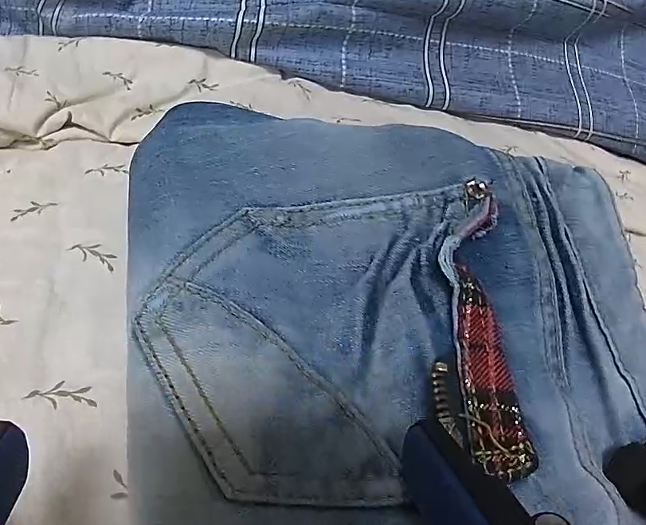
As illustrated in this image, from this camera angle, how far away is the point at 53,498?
0.405 feet

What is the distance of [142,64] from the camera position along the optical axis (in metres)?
0.32

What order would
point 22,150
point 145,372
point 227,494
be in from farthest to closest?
point 22,150 → point 145,372 → point 227,494

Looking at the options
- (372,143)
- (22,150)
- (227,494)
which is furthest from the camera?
(22,150)

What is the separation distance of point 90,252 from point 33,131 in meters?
0.12

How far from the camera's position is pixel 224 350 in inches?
5.46

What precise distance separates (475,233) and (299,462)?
0.339 ft

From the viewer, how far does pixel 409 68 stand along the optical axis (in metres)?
0.37

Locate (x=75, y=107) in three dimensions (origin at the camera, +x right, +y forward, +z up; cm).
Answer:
(-15.5, 27.6, 10.4)

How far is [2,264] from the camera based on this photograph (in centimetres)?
18.7

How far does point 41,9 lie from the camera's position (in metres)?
0.29

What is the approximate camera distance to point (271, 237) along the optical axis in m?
0.17

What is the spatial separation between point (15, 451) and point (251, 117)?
0.16 m

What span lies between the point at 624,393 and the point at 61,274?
0.775 feet

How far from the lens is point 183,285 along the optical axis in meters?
0.15

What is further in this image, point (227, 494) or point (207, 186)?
point (207, 186)

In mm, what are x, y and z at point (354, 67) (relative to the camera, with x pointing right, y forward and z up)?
(30, 361, 151)

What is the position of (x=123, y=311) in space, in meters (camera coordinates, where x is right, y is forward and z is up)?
(-0.081, 0.188, -0.020)

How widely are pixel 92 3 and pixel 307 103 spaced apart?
0.18 meters

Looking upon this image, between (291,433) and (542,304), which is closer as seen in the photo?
(291,433)

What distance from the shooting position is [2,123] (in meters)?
0.24

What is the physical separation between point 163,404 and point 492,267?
0.395 ft
